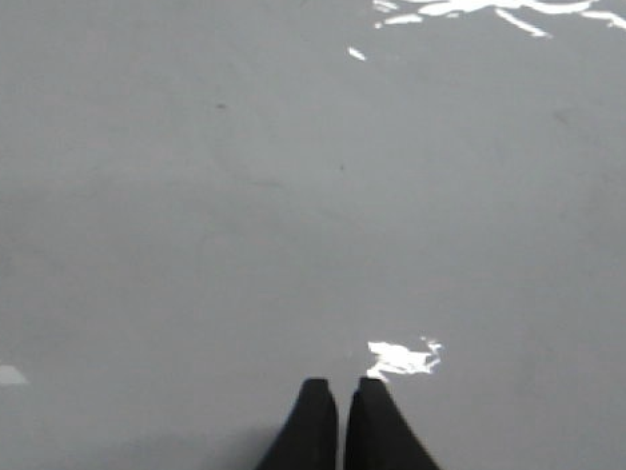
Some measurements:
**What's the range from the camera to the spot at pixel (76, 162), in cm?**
About 15.0 cm.

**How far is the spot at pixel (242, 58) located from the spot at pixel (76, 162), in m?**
About 0.044 m.

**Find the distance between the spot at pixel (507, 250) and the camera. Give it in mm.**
About 147 mm.

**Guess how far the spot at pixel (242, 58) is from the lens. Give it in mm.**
About 152 mm.

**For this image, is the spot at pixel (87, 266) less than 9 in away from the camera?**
Yep.

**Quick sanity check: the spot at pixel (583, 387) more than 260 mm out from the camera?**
Nope.

